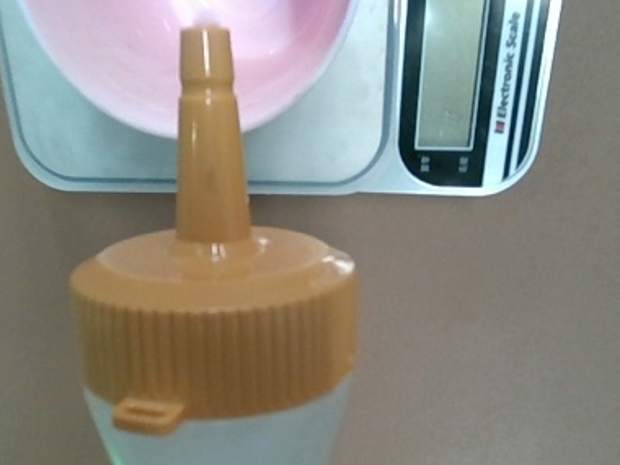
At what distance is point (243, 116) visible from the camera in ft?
0.49

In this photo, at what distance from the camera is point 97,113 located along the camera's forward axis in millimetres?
236

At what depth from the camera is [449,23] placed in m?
0.23

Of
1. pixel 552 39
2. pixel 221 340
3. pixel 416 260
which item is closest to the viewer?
pixel 221 340

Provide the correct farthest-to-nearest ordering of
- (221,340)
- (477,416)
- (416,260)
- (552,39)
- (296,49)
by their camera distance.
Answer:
(477,416) > (416,260) > (552,39) > (296,49) > (221,340)

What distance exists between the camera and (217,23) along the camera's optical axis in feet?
0.71

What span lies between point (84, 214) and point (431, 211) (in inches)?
6.22

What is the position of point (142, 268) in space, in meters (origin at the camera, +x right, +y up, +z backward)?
(-0.026, -0.006, -0.096)

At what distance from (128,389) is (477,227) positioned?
0.21m

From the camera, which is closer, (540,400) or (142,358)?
(142,358)

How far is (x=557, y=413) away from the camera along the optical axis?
303mm

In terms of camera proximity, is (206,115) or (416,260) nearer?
(206,115)

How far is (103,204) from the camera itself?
0.29m

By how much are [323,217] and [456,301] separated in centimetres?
7.1

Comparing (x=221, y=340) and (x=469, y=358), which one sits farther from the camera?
(x=469, y=358)

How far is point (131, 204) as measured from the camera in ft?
0.94

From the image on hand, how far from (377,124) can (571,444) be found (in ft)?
0.64

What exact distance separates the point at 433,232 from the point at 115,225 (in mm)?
145

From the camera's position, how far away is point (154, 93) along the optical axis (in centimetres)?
16.2

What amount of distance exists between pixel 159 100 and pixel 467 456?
0.25 metres

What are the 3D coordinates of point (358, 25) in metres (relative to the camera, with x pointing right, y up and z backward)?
(0.016, 0.069, -0.219)

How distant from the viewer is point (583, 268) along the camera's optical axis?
0.28 metres

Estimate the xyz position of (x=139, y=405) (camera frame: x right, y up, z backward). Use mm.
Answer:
(-24, -25, -88)
